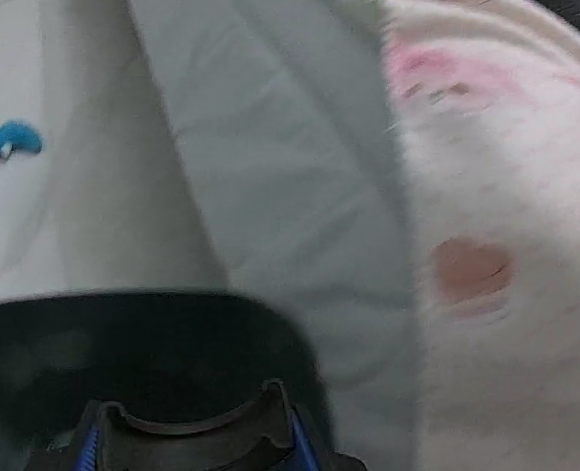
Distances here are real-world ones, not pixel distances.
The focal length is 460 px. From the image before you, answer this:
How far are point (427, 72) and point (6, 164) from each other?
2.034 feet

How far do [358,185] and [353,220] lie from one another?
17 millimetres

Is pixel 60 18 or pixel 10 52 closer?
pixel 10 52

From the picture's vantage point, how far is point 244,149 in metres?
0.304

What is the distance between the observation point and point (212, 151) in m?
0.352

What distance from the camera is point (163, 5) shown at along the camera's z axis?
44.1 cm

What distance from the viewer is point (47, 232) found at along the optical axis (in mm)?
546

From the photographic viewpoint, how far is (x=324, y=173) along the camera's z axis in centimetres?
23.4

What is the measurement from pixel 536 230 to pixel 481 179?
2.9cm

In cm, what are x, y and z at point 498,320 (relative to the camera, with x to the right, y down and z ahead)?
(7.7, 2.8, 15.4)

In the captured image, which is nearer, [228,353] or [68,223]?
[228,353]

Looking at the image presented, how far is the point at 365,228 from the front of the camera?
0.210 meters

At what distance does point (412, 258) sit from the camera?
0.183 meters

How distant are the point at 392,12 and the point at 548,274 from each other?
0.417ft

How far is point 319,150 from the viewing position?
0.778 ft

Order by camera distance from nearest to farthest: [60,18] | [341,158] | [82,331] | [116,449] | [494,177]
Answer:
[116,449] < [494,177] < [341,158] < [82,331] < [60,18]

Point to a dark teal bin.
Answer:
(20,371)

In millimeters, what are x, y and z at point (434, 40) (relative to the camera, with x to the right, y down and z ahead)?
(70, -91, 194)
